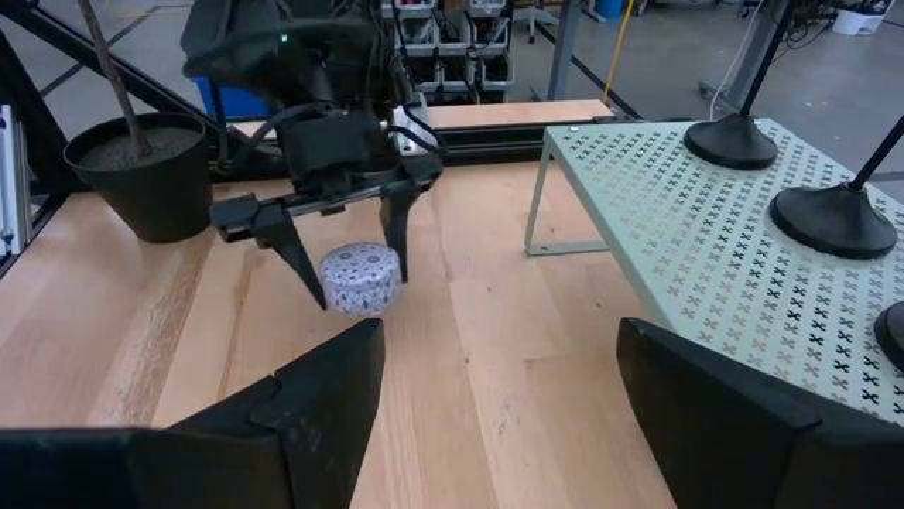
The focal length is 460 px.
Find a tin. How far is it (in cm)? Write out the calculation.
Location: (358, 277)
Endpoints: (321, 279), (400, 279)
Apparent size = 400 − 321 = 79 px
True size ≈ 5.8 cm
Depth = focal length × true size / apparent size = 460 × 5.8 / 79 = 33.8 cm
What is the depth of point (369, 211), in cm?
52.3
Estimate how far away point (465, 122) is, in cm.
68.0
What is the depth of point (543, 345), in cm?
38.5
